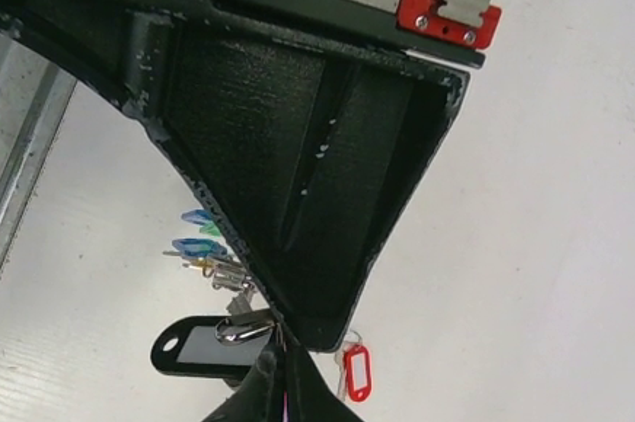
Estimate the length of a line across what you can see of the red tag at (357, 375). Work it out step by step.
True size ~ 4.9 cm
Endpoints: (355, 345), (360, 402)
Size in pixels = sqrt((360 - 355)**2 + (402 - 345)**2) = 57 px
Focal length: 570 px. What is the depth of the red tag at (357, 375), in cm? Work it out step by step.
Depth = focal length * true size / size in pixels = 570 * 4.9 / 57 = 49.0 cm
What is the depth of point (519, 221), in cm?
51.1
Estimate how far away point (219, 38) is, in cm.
10.9
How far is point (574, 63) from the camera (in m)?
0.512
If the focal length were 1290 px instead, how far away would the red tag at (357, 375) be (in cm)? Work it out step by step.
Depth = focal length * true size / size in pixels = 1290 * 4.9 / 57 = 110.9 cm
